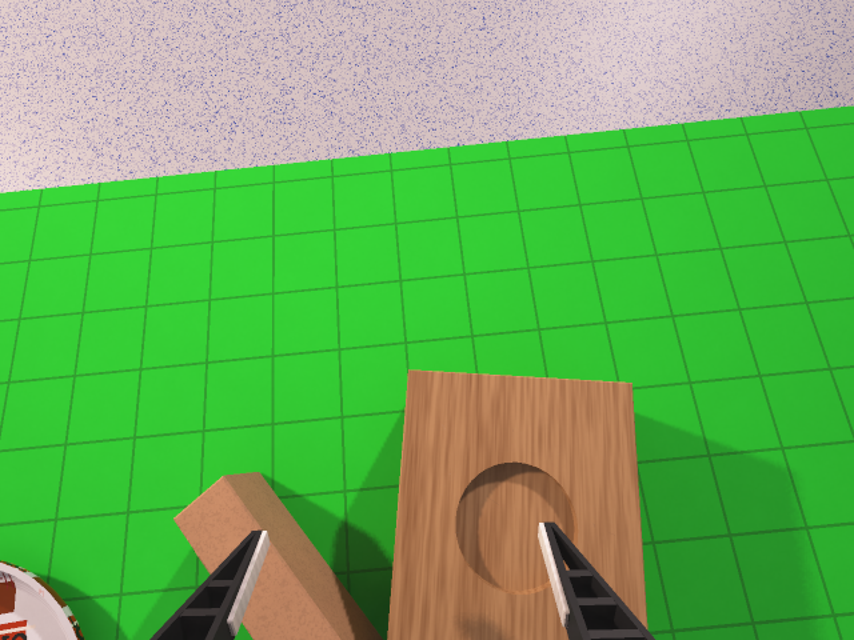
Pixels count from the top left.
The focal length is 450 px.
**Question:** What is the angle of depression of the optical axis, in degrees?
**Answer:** 73

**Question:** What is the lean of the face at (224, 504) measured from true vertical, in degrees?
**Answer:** 90

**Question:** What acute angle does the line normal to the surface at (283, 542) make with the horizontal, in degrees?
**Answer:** 0

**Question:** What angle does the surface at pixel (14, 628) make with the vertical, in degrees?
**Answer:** 90

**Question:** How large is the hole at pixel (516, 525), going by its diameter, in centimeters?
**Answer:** 4.3

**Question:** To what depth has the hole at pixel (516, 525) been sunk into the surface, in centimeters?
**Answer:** 0.5

